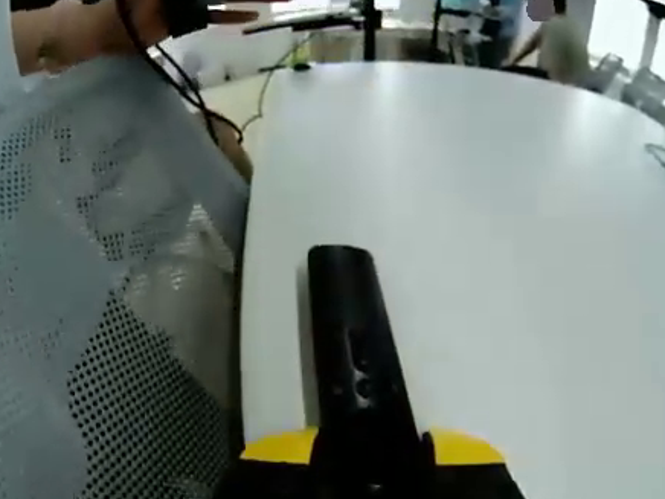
- Judging from the image, how far is pixel (x=333, y=121) from the white desk at pixel (x=566, y=280)? No need to be exact.
- 29 cm
- Judging from the image, how far is the black remote control at pixel (x=356, y=379) from pixel (x=531, y=136)? No need to be exact.
- 38 cm
- Judging from the image, how far is pixel (x=562, y=270) from pixel (x=278, y=150)? No need to be exact.
- 27 cm
- Judging from the image, how far is pixel (x=572, y=486) from pixel (x=282, y=313)? No need to be exact.
- 17 cm
- Where along the depth axis is pixel (x=415, y=414), counting from the camera? No need to be exact.
- 12 cm
- Work out how far the black remote control at pixel (x=356, y=379) is from the camera's viewpoint. No need to be exact.
- 11 cm
